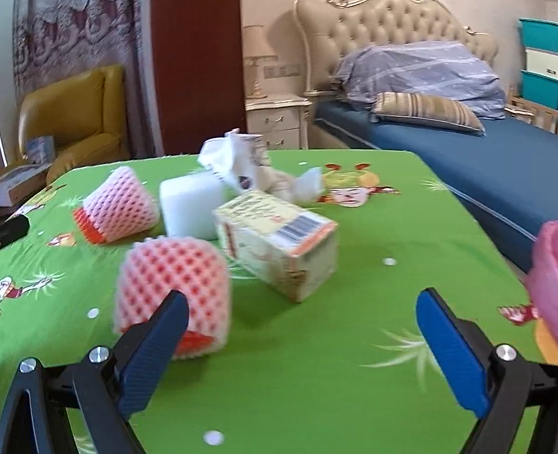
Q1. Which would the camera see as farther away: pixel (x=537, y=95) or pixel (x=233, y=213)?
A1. pixel (x=537, y=95)

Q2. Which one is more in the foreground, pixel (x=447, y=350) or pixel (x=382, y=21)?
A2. pixel (x=447, y=350)

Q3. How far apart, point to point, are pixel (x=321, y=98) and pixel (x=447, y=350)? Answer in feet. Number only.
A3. 6.7

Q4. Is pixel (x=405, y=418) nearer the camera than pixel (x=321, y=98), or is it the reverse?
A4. pixel (x=405, y=418)

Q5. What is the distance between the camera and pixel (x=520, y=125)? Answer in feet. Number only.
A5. 4.6

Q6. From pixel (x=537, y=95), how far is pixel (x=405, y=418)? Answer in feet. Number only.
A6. 11.7

